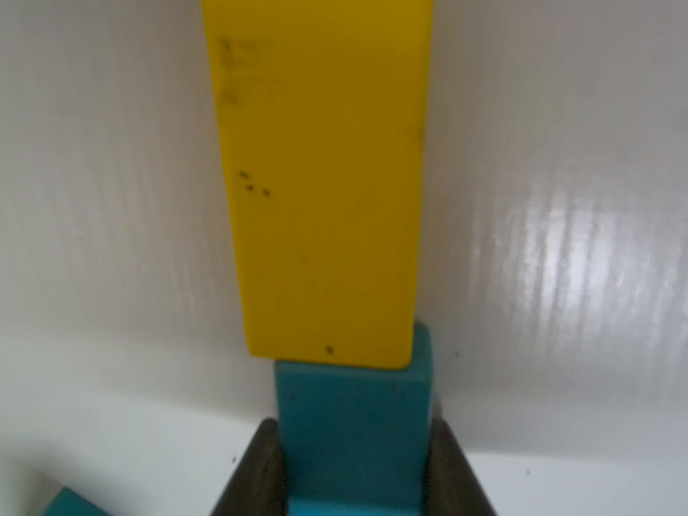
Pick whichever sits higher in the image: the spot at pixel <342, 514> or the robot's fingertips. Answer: the robot's fingertips
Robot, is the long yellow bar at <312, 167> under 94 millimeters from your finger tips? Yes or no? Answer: yes
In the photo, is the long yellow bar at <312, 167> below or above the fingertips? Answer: above
